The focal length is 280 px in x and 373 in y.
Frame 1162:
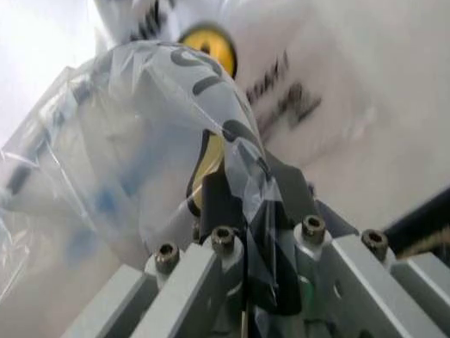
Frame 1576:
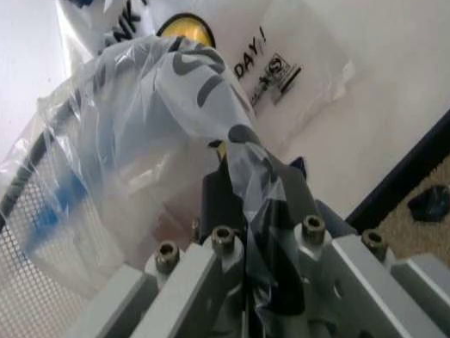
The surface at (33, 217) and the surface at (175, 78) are 13.3 cm apart.
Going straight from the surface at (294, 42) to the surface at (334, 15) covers 6.3 cm.
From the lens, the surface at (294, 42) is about 36.4 cm away.
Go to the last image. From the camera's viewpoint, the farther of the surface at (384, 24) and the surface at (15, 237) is the surface at (384, 24).
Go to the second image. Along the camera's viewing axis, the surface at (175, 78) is 13.6 cm out.
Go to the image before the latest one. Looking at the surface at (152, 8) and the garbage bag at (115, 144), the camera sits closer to the garbage bag at (115, 144).
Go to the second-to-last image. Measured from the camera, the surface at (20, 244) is 17.9 cm away.
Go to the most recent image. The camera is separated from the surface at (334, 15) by 37.0 cm.
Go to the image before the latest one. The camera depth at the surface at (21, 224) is 18.1 cm.
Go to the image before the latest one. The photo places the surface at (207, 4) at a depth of 33.7 cm.
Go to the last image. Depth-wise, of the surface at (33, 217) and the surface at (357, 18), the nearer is the surface at (33, 217).
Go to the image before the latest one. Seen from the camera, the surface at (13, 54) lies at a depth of 40.8 cm.
